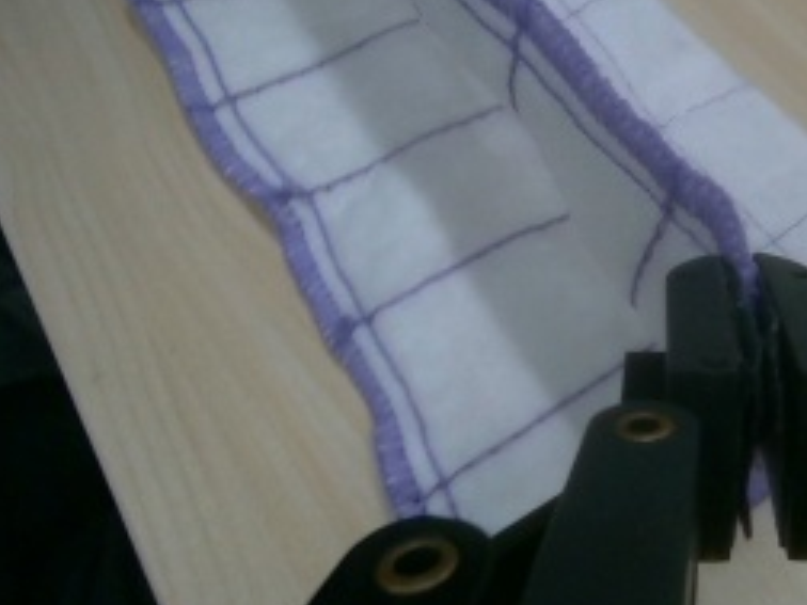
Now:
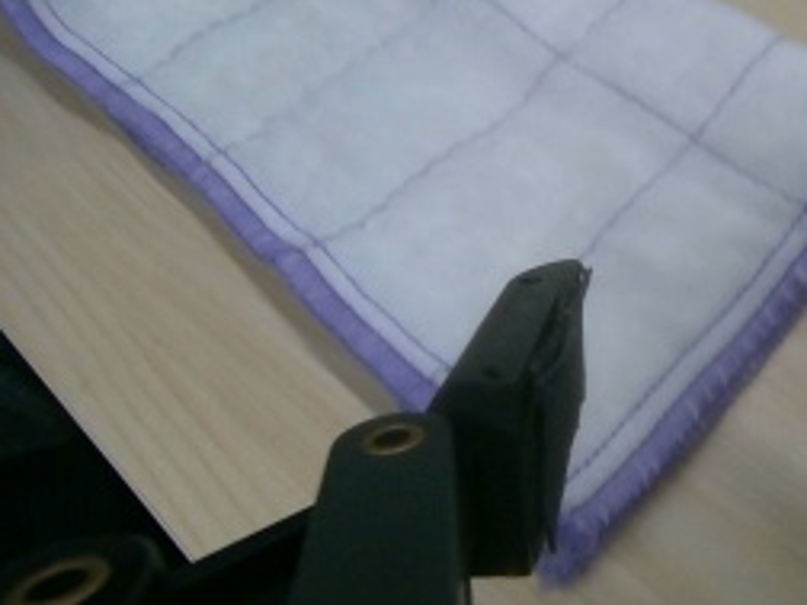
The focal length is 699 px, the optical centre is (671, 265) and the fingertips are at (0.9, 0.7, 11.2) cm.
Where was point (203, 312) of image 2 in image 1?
[226, 334]
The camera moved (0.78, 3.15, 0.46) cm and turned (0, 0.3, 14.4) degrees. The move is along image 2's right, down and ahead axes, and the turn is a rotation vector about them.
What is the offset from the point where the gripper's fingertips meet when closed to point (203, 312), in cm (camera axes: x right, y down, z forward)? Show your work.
Match in image 1: (226, 334)
Lens distortion: small
Corrected for the turn = (226, 334) rotated by (0, -0.3, -14.4) degrees = (252, 444)
Shift in y = 444 - 312 = 132 px
Pixels from centre = 444 - 265 = 179 px
Depth = (focal length · move down - pixels from centre · move ahead) / shift = (699 · 3.15 - 179 · 0.46) / 132 = (2201.85 - 82.34) / 132 = 2119.51 / 132 = 16.1 cm
Right of the camera = (x - centre x) · depth / focal length = (203 - 671) · 16.1 / 699 = -10.8 cm
Down from the camera = (y - centre y) · depth / focal length = (312 - 265) · 16.1 / 699 = 1.1 cm
Offset = (right, down, depth) - fingertips = (-10.8, 1.1, 16.1) - (0.9, 0.7, 11.2) = (-11.7, 0.4, 4.9) cm
Between the fingers? no
